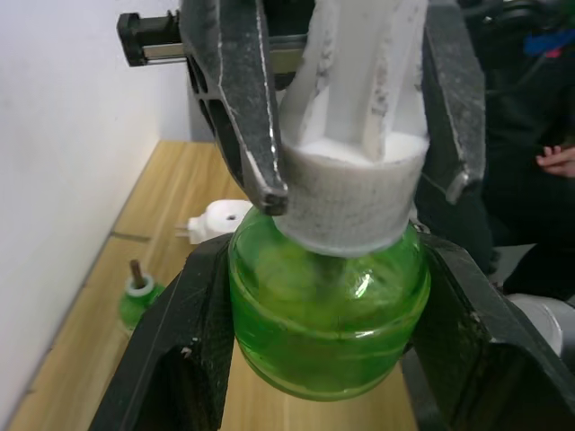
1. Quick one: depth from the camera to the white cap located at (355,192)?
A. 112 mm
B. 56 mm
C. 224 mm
B.
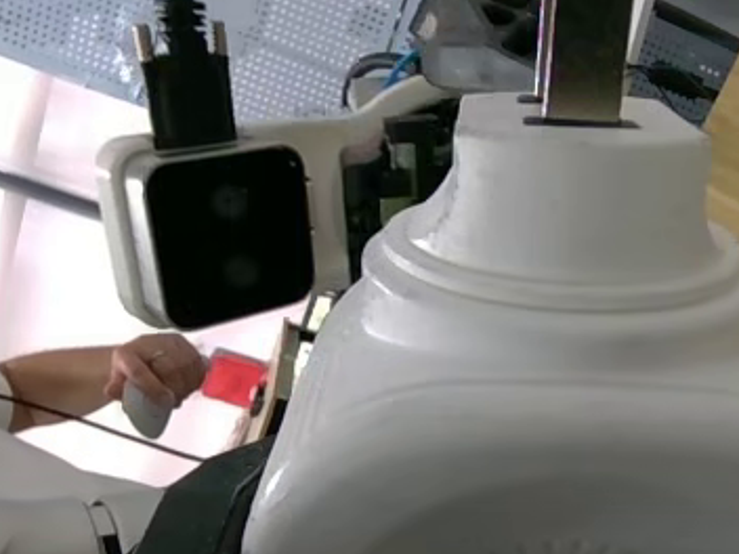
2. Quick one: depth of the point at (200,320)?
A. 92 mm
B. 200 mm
B.
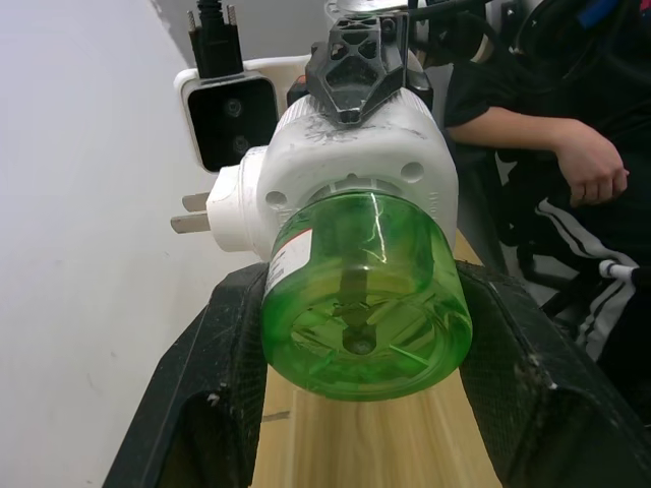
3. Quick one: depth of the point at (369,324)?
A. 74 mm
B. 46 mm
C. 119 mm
A.
